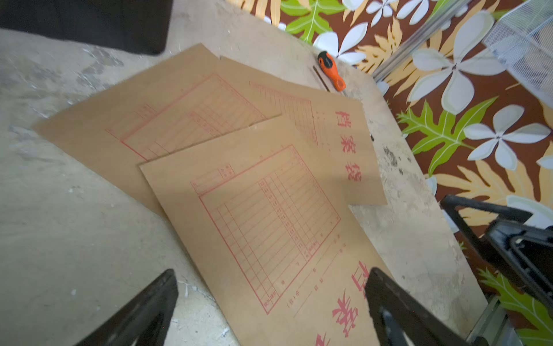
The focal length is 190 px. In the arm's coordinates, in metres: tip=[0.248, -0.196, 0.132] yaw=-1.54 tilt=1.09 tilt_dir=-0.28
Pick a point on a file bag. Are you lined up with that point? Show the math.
File bag: at (268, 209)
Spot straight below the gripper: (210, 286)
Gap right in the image ~ 0.061 m
Gap up in the image ~ 0.082 m
Image right, in the arm's axes = (cos(yaw), sin(yaw)) = (cos(-1.54), sin(-1.54)) = (0.031, -1.000)
Image up, in the arm's axes = (-sin(yaw), cos(yaw)) = (1.000, 0.031)
Move = gap right * image right + gap up * image up = 0.061 * (0.031, -1.000) + 0.082 * (1.000, 0.031) = (0.084, -0.058) m
Goal = tip + move = (0.248, -0.196) + (0.084, -0.058) = (0.332, -0.254) m
Length of the move = sqrt(0.084**2 + (-0.058)**2) = 0.102 m
Lined up (within 0.02 m)? 0.102 >= 0.02, so no
